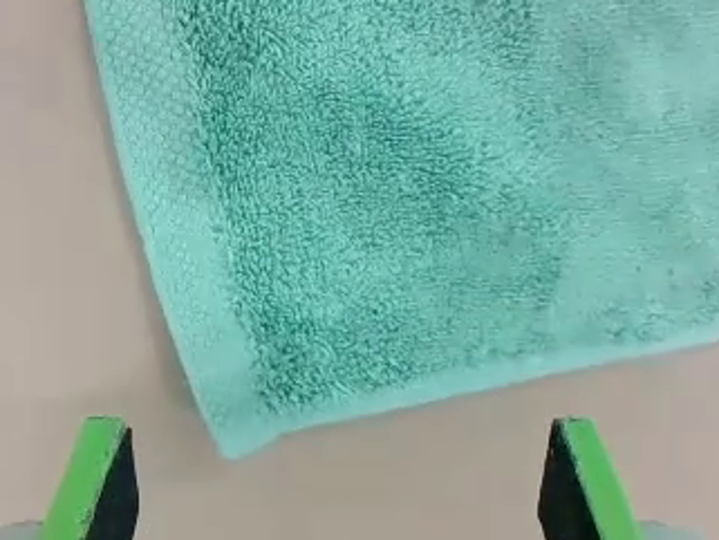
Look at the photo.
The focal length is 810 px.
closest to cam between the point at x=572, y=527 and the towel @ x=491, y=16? The point at x=572, y=527 is closer to the camera.
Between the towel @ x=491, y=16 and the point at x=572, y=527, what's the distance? 0.12 m or so.
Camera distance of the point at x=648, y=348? About 0.23 m.
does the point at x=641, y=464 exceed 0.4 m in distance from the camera No.
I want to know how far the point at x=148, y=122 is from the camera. It's 0.18 m away.
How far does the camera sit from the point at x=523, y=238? I'd estimate 0.21 m.
